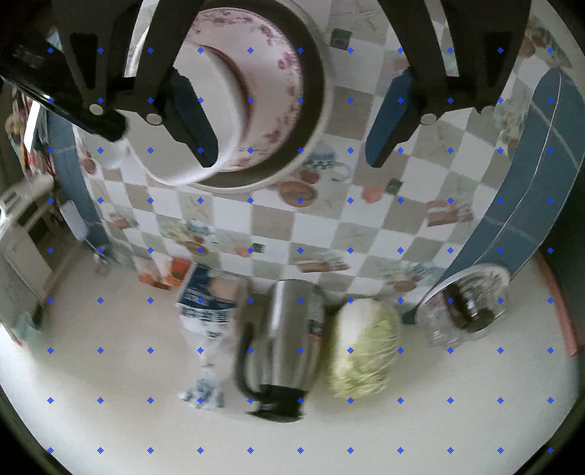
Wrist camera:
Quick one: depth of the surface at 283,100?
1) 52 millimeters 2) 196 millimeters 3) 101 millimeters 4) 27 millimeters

2) 196 millimeters

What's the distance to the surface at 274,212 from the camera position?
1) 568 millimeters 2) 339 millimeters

2) 339 millimeters

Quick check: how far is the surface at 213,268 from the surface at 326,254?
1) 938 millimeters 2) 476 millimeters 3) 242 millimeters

3) 242 millimeters

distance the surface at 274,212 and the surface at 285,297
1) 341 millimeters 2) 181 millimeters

2) 181 millimeters

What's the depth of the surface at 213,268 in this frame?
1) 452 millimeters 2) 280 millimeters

1) 452 millimeters

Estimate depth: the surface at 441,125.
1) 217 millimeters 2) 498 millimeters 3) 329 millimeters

1) 217 millimeters

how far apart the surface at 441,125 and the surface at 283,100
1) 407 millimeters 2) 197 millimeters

2) 197 millimeters

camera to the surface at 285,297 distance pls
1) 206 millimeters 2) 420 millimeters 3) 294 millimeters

2) 420 millimeters

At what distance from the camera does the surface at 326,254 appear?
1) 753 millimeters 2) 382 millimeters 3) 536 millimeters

2) 382 millimeters

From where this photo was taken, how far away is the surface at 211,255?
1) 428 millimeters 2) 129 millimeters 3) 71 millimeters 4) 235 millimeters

1) 428 millimeters

